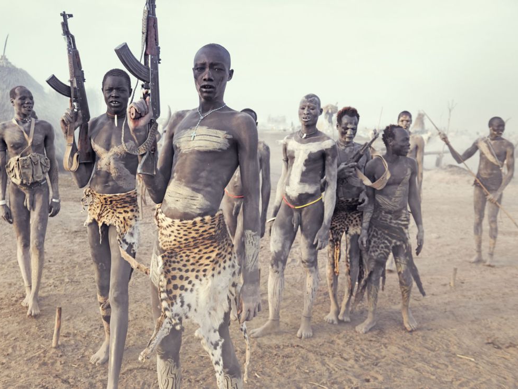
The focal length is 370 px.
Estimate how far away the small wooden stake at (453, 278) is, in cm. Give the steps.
Opposite edges: (455, 266), (452, 287)
Real span ~ 32.8 cm
Span in pixels = sqrt((455 - 452)**2 + (287 - 266)**2) = 21 px
Distance = focal length * real span / span in pixels = 370 * 32.8 / 21 = 577.9 cm
